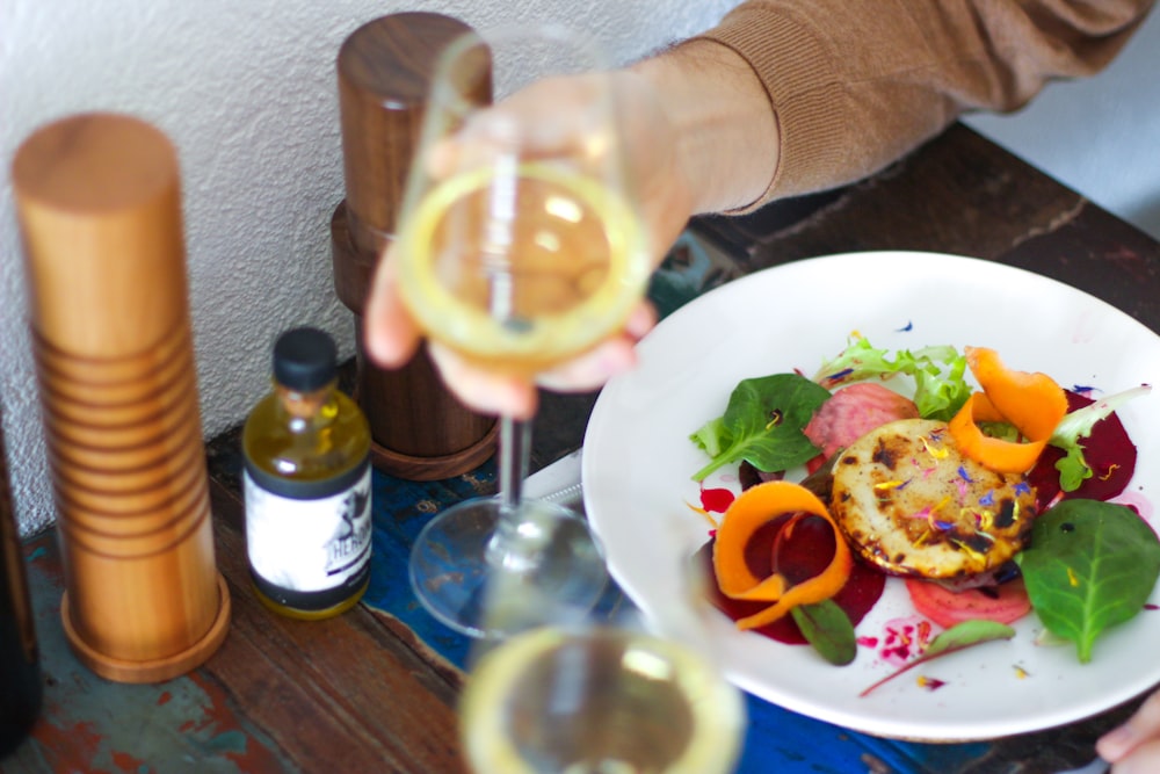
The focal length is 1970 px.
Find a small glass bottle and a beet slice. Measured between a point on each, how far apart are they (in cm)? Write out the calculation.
Small glass bottle: pixel (306, 485), depth ≈ 70.0 cm
Beet slice: pixel (796, 570), depth ≈ 76.2 cm
Gap in the image plane ≈ 18.5 cm
Depth gap = 76.2 - 70.0 = 6.2 cm
Straight-line distance = √(gap in the image plane² + depth gap²) = √(18.5² + 6.2²) = 19.5 cm
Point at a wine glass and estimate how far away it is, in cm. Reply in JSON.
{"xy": [517, 280], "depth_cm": 61.6}
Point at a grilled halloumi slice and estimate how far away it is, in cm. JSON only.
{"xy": [928, 503], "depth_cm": 78.0}
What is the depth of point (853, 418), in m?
0.824
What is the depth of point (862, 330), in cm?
87.4
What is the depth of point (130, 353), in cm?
63.9
